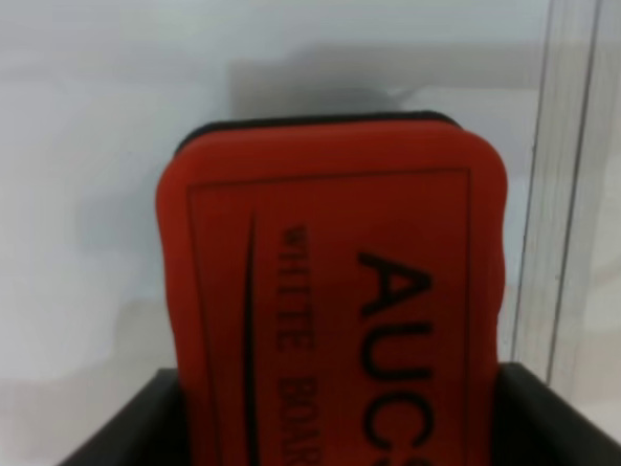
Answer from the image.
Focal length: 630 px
The straight-line distance between the eraser at [336, 297] and the whiteboard at [89, 141] is 80 mm.
The distance from the camera to the whiteboard at [89, 141] is 149 mm.
In this image, the depth of the eraser at [336, 297] is roughly 103 mm.
In this photo, of the surface at [259, 86] and the surface at [199, 267], the one closer to the camera is the surface at [199, 267].
Of the surface at [511, 156] and the surface at [42, 13], the one nearer the lens is the surface at [42, 13].
The distance separating the surface at [330, 229] and the surface at [579, 3] is roughly 96 mm.
The range from the camera to the surface at [264, 85] is 150 mm.
